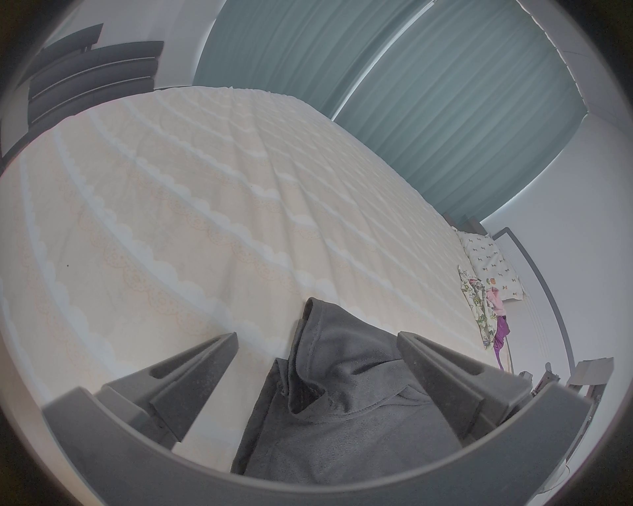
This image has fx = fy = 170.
Checking: how far is the spot at pixel (416, 394) from my camera right now? Answer: 152 mm
Determine the additional camera distance of the spot at pixel (331, 297) over the spot at pixel (296, 364). Answer: 65 mm
For my depth test, please say which of the spot at pixel (406, 137) and the spot at pixel (246, 267) is the farther object. Answer: the spot at pixel (406, 137)
How far would I have to move to get from the spot at pixel (210, 118) to the spot at pixel (246, 267) in a straight line? Answer: 350 mm
Can you measure the spot at pixel (331, 297) to the spot at pixel (296, 364)? Answer: 83 mm
Quick check: how far is the spot at pixel (416, 394) from the spot at pixel (186, 174)? Answer: 388 mm
